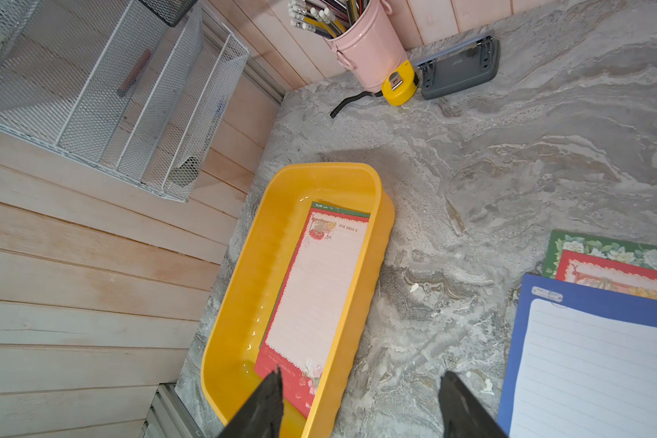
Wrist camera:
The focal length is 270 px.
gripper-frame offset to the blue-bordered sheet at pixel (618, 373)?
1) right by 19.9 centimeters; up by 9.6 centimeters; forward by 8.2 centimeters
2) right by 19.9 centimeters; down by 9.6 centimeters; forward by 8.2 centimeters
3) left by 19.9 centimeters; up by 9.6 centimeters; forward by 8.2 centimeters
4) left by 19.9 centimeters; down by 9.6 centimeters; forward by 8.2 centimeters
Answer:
2) right by 19.9 centimeters; down by 9.6 centimeters; forward by 8.2 centimeters
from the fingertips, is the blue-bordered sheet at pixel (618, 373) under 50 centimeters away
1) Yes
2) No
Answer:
1) Yes
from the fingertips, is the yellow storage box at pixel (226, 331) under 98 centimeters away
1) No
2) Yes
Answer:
2) Yes
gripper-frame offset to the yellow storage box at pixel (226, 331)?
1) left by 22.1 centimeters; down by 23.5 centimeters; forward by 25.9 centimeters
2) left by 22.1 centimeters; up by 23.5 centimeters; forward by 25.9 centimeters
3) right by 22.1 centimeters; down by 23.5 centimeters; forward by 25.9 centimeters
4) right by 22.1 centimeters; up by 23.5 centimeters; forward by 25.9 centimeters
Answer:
1) left by 22.1 centimeters; down by 23.5 centimeters; forward by 25.9 centimeters
